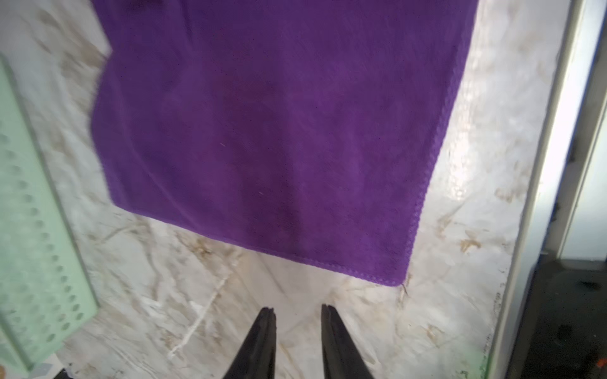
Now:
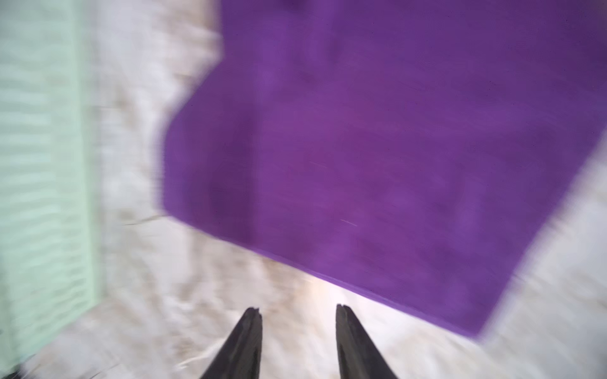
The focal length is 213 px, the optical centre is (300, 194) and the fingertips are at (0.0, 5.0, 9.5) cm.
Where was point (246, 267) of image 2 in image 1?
[187, 263]
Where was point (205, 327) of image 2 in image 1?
[177, 319]
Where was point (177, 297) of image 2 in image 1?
[149, 298]
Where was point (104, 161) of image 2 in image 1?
[63, 195]
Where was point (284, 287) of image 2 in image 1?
[219, 274]
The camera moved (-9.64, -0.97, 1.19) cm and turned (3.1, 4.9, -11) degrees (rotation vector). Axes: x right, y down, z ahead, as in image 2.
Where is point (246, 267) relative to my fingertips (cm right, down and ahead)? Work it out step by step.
In image 1: (187, 263)
Lens distortion: small
With the camera's turn undone = (187, 263) rotated by (-3.1, -4.9, 11) degrees = (147, 254)
Parallax in x = 147 - 246 = -99 px
Pixels from centre = 147 - 300 = -153 px
Depth = (focal length × move right - pixels from centre × move ahead) / parallax = (213 × (-9.64) - (-153) × 1.19) / (-99) = (-2053.32 - (-182.07)) / (-99) = -1871.25 / (-99) = 18.9 cm
Right of the camera ≈ -4.8 cm
Down from the camera ≈ 6.1 cm
Offset = (right, down, depth) - fingertips = (-4.8, 6.1, 18.9) - (0.0, 5.0, 9.5) = (-4.8, 1.1, 9.4) cm
Is that point where the fingertips would close? no
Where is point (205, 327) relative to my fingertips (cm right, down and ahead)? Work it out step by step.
In image 1: (177, 319)
Lens distortion: small
With the camera's turn undone = (177, 319) rotated by (-3.1, -4.9, 11) degrees = (121, 313)
Parallax in x = 121 - 205 = -84 px
Pixels from centre = 121 - 300 = -179 px
Depth = (focal length × move right - pixels from centre × move ahead) / parallax = (213 × (-9.64) - (-179) × 1.19) / (-84) = (-2053.32 - (-213.01)) / (-84) = -1840.31 / (-84) = 21.9 cm
Right of the camera ≈ -9.8 cm
Down from the camera ≈ 12.9 cm
Offset = (right, down, depth) - fingertips = (-9.8, 12.9, 21.9) - (0.0, 5.0, 9.5) = (-9.8, 7.9, 12.4) cm
Is that point where the fingertips would close? no
